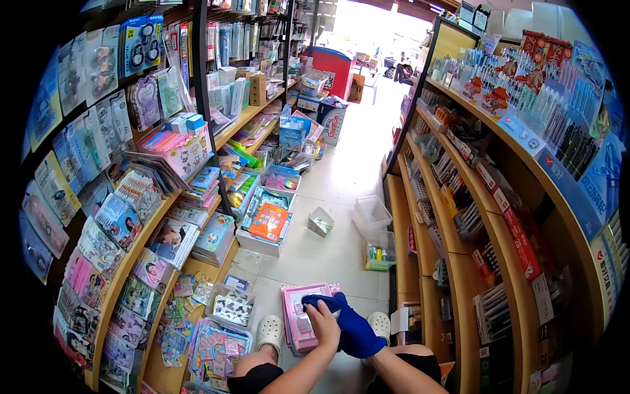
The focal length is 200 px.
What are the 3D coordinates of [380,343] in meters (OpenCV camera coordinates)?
(0.113, 0.306, 0.334)

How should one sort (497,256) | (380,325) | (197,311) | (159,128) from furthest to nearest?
(380,325)
(197,311)
(159,128)
(497,256)

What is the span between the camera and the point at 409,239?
104.4 cm

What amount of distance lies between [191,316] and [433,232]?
114.5cm

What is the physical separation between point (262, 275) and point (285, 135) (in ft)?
3.16

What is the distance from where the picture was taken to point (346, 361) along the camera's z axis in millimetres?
640

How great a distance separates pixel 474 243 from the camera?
0.57 meters

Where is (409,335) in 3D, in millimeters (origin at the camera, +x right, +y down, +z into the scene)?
(348, 583, 655)

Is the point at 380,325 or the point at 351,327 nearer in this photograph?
the point at 351,327

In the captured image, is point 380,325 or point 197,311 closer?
point 197,311

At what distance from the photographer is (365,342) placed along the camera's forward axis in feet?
1.09

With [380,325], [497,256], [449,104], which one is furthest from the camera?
[449,104]

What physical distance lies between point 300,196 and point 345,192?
1.109 ft

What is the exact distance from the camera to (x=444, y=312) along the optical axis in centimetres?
57.6

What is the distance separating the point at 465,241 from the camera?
600mm

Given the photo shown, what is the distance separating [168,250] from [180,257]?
0.188ft

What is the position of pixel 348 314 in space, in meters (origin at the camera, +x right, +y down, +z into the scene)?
(0.046, 0.252, 0.384)

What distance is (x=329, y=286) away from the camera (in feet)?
2.83

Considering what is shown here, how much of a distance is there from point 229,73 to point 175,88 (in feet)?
1.55

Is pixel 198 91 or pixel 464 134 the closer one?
pixel 198 91

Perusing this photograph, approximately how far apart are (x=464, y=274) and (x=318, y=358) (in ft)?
1.67

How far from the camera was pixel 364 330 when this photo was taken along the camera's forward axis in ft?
1.17

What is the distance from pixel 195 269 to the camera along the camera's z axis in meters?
0.76
